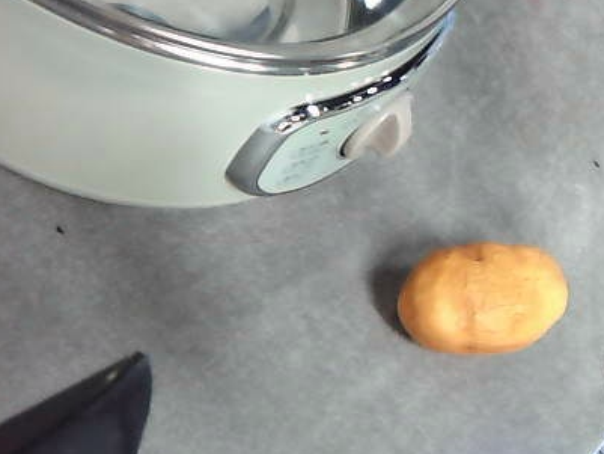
fingertips—the potato distance?
(A) 76 millimetres
(B) 380 millimetres
(C) 222 millimetres
(D) 130 millimetres
C

